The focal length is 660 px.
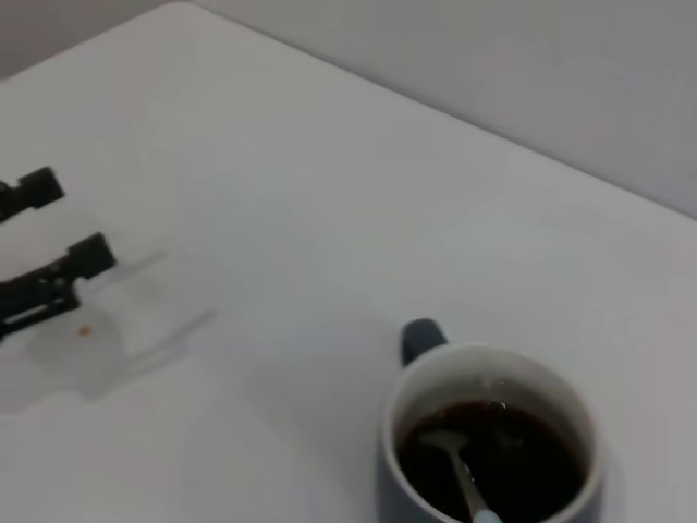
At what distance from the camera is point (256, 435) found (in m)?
0.34

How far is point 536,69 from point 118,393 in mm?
322

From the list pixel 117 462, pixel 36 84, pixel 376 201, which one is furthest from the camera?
pixel 36 84

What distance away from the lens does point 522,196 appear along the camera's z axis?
0.45 metres

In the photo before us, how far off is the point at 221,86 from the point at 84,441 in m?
0.33

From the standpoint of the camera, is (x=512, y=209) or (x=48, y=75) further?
(x=48, y=75)

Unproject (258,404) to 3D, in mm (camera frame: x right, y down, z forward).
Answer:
(-52, 76, 356)

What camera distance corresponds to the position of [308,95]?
1.816ft

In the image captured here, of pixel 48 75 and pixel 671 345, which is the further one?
pixel 48 75

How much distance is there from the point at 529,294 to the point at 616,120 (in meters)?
0.12

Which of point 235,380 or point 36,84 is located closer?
point 235,380

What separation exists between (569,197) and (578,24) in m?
0.11

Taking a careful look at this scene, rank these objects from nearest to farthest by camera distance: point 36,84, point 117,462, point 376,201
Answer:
point 117,462 → point 376,201 → point 36,84

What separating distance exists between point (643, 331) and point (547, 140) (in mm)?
156

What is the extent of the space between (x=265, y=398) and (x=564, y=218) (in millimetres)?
225

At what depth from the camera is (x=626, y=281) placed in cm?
39.5

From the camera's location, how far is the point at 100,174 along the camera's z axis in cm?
50.2

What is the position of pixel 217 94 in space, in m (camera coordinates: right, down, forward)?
(-0.118, -0.144, 0.565)

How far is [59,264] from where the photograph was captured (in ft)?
1.00

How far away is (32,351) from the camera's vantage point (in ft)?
1.29

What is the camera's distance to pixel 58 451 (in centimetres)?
34.8

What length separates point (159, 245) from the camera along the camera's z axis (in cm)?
44.5

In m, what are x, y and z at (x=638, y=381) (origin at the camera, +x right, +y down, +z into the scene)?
(0.149, 0.063, 0.351)
